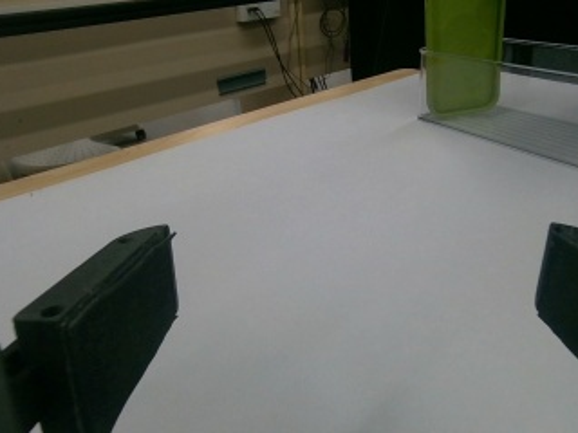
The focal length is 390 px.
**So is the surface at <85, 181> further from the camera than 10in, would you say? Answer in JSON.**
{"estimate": true}

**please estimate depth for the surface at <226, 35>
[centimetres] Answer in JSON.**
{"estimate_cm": 142.7}

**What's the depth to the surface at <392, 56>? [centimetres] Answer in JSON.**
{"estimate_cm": 135.7}

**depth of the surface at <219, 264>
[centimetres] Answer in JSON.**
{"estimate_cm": 25.2}

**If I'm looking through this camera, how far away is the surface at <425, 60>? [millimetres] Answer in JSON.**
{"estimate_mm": 390}

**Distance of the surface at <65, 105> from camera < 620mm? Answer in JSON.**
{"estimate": false}

